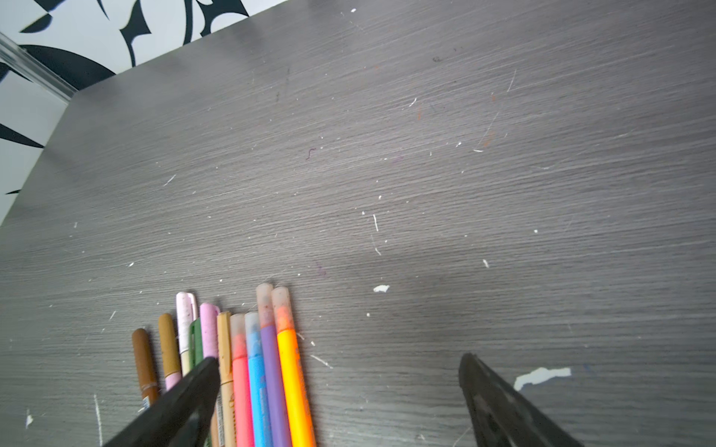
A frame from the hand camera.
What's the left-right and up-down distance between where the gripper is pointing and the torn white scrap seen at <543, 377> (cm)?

12.6 cm right, 6.2 cm down

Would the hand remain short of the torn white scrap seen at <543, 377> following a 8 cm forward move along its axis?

No

